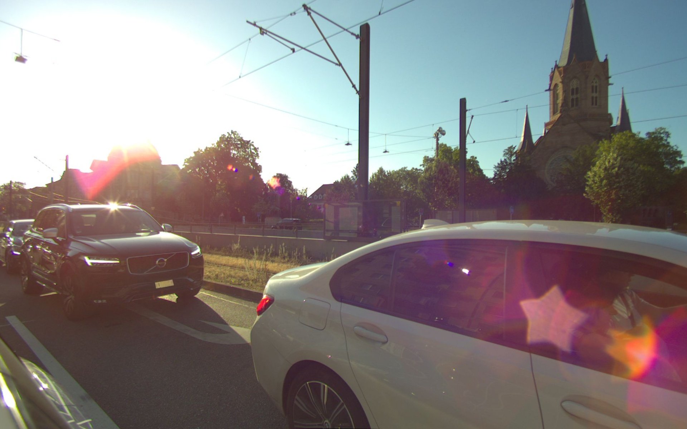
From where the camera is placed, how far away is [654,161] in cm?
4801

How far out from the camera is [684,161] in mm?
48199

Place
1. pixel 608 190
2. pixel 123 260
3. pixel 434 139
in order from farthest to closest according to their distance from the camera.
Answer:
pixel 434 139, pixel 608 190, pixel 123 260

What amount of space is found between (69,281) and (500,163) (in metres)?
72.1

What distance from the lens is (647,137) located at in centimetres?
5003

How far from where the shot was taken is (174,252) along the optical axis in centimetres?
558

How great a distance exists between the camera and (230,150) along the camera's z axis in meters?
70.6

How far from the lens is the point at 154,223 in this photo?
700 centimetres

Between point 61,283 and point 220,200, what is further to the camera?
point 220,200

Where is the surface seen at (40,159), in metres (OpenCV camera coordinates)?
(-27.83, -4.90, 33.34)

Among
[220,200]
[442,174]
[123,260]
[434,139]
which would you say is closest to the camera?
[123,260]

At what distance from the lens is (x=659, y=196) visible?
4888 cm

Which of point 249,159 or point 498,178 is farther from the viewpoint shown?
point 249,159

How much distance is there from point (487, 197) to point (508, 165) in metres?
6.99

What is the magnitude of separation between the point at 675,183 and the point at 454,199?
107ft

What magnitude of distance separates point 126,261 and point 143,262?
1.20ft

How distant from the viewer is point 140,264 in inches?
210

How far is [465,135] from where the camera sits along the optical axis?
17078mm

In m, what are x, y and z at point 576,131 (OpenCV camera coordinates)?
(50.87, -16.90, 76.12)

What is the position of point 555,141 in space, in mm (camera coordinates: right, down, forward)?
(47821, -15335, 78722)

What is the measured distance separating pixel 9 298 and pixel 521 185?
6668 centimetres

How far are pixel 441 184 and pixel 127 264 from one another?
32298 millimetres

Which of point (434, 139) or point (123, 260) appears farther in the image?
point (434, 139)
